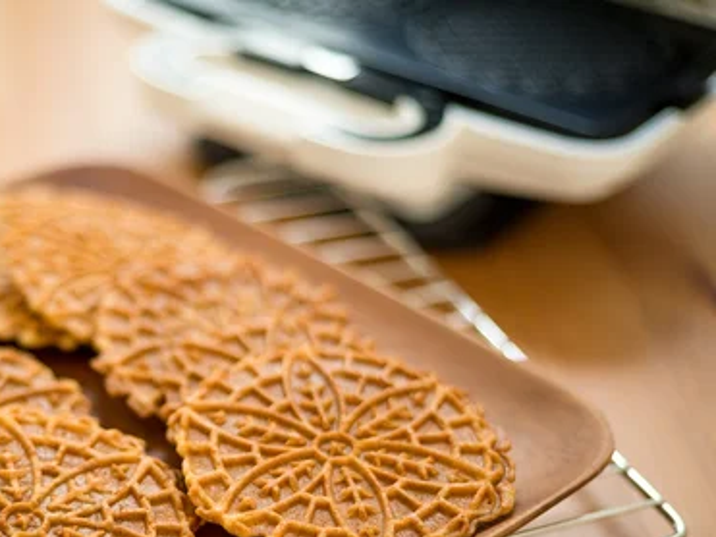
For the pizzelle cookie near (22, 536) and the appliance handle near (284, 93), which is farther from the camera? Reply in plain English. The appliance handle is deeper.
